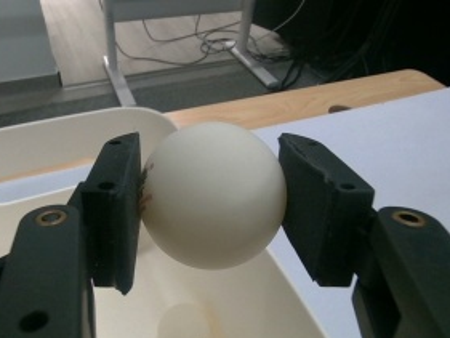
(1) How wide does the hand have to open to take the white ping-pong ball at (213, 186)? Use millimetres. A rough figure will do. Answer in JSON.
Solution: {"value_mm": 43}
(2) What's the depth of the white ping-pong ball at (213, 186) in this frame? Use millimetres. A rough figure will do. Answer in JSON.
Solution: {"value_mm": 99}
